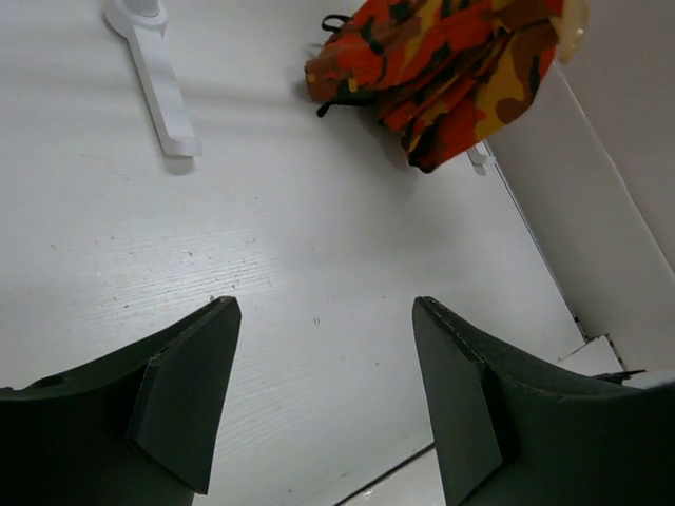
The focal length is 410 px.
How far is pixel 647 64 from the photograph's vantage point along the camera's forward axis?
23.66 inches

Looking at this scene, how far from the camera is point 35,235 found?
0.322 meters

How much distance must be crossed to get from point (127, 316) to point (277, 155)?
0.819 feet

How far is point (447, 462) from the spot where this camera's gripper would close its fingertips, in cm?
6.6

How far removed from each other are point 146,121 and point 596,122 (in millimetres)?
665

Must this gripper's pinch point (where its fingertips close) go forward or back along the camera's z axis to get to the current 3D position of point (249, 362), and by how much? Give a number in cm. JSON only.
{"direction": "forward", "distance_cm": 22.0}

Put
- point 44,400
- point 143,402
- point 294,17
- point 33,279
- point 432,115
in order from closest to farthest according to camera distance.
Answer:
point 44,400 → point 143,402 → point 33,279 → point 432,115 → point 294,17

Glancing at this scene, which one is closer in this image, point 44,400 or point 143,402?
point 44,400

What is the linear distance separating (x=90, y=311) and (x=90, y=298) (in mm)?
10

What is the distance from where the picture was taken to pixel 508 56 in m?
0.440

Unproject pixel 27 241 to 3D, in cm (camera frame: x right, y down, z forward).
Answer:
(-24.3, -1.3, 31.7)

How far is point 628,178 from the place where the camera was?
2.097ft

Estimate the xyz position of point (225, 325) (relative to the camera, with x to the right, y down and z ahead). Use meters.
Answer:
(-0.037, 0.021, 0.133)

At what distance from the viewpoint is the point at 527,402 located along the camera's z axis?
0.197ft

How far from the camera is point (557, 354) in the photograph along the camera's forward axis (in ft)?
2.006

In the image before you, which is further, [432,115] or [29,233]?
[432,115]

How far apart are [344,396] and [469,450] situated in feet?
1.089

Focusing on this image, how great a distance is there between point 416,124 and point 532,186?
0.332 metres

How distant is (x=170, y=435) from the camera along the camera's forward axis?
0.091m

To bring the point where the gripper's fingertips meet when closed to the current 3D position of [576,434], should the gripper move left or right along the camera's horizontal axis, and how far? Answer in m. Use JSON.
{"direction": "right", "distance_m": 0.035}

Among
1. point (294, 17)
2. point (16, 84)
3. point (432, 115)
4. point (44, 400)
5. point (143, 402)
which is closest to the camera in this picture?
point (44, 400)

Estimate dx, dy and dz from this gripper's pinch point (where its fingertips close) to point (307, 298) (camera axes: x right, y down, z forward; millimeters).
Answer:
(-28, 25, 279)

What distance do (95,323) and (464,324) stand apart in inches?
12.11

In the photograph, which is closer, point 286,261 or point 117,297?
point 117,297

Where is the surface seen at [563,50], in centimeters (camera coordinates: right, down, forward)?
(20.5, -19.2, 37.4)

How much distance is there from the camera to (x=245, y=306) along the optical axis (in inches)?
15.33

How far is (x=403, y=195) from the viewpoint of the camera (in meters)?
0.576
